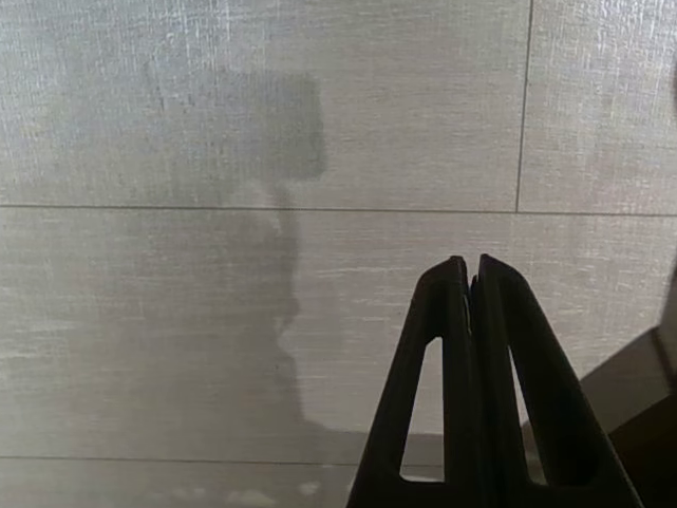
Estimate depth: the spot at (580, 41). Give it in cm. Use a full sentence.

Looking through the camera, the spot at (580, 41) is about 38.5 cm away.

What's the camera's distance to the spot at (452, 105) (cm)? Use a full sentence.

Along the camera's viewing axis, the spot at (452, 105) is 40.6 cm out.

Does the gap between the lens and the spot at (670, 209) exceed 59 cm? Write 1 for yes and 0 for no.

0

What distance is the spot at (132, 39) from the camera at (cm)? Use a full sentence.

The z-distance from the camera to the spot at (132, 39) is 41.6 cm.

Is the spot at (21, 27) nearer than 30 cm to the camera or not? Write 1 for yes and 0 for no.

0

